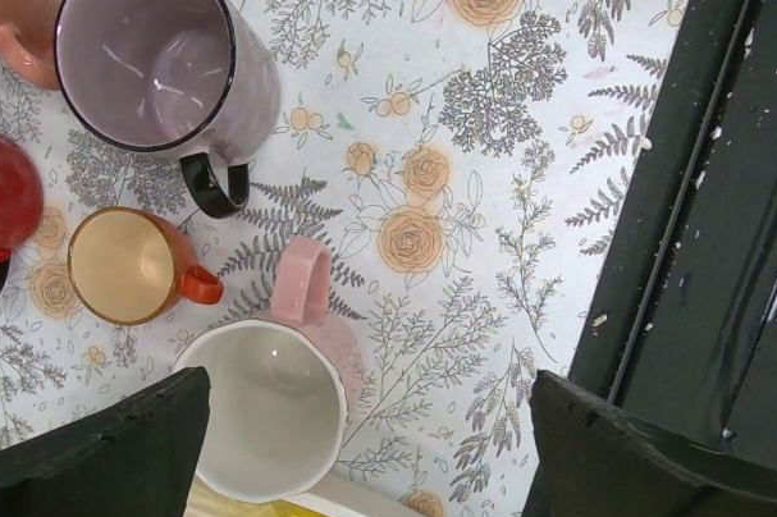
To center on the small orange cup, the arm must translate left.
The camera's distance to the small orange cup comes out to 300 millimetres.
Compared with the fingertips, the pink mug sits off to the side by 60 millimetres to the left.
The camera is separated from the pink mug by 331 millimetres.
